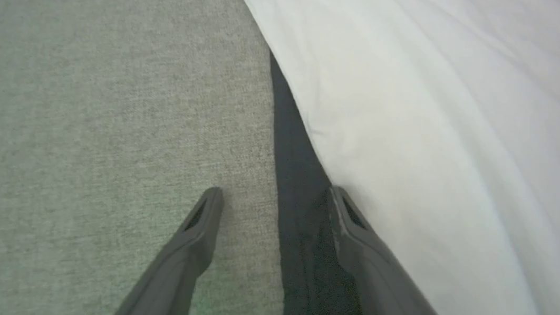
> farther from camera: pixel column 266, row 61 than pixel column 112, row 229?
Yes.
> farther from camera: pixel column 259, row 139 than pixel column 220, row 41?
No.
> farther from camera: pixel column 94, row 126 than pixel column 325, row 304?
Yes.
> Calculate the distance from pixel column 266, row 61 to pixel column 259, row 139. I need it in millimetres.
About 46 mm.
> Tell me the distance from the viewpoint to pixel column 546, row 265. I need it in millimetres.
I'd say 99 mm.
> How far do you reckon pixel column 325, row 304 is from pixel column 220, row 41, in millimetres?
The distance is about 138 mm.
